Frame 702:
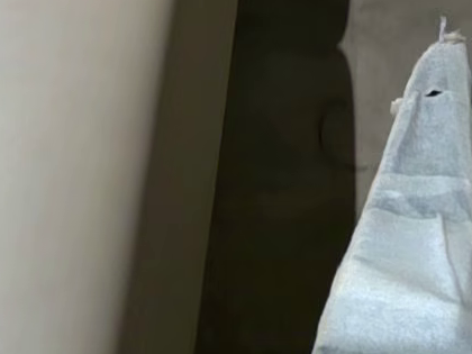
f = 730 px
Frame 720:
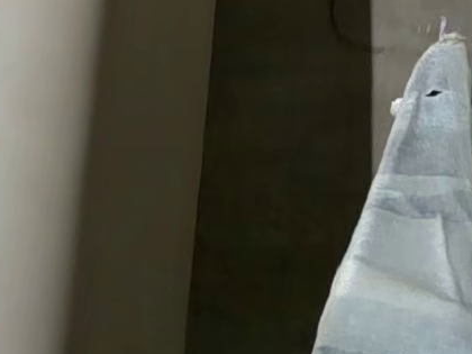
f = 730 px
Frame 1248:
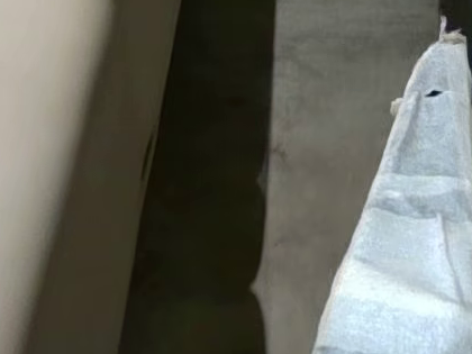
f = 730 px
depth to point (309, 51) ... 1.10 metres
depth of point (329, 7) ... 1.17 metres
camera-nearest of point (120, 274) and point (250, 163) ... point (120, 274)
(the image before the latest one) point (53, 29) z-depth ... 0.28 metres
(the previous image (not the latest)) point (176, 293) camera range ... 0.47 metres
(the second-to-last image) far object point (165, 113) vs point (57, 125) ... point (165, 113)
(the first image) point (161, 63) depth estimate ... 0.37 metres
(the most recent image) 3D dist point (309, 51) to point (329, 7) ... 0.12 metres
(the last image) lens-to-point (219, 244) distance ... 0.89 metres
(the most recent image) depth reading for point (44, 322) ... 0.40 metres
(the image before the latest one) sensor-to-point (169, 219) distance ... 0.43 metres
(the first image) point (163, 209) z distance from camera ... 0.38 metres
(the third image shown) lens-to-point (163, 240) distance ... 0.90 metres
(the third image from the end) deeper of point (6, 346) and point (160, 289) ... point (160, 289)
